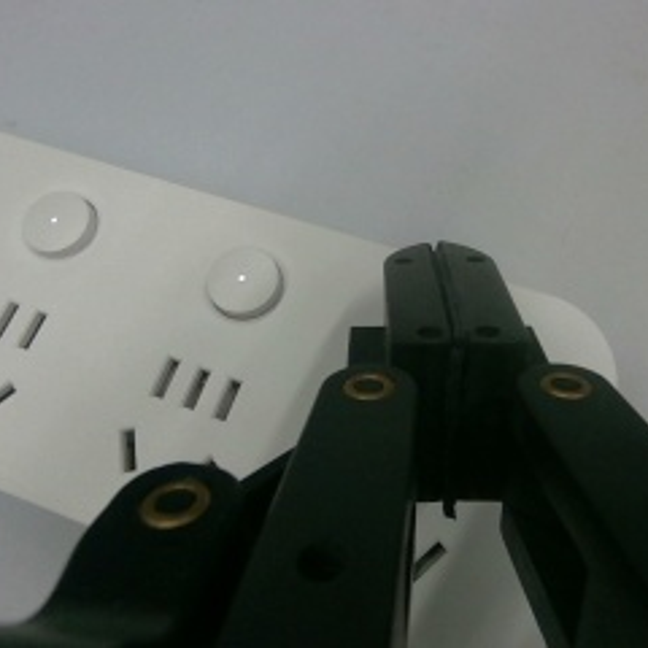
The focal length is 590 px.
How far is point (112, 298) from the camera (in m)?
0.116
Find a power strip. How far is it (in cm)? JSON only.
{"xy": [93, 365], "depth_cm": 11.1}
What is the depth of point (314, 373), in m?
0.109
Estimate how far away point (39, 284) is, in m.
0.117
